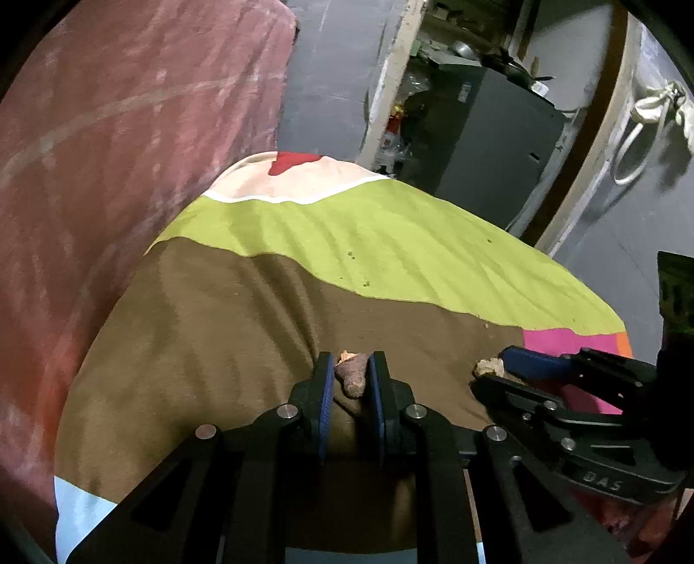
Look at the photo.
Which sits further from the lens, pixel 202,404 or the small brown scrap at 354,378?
The small brown scrap at 354,378

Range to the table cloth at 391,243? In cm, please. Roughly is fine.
~20 centimeters

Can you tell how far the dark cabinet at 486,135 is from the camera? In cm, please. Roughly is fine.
~80 centimeters

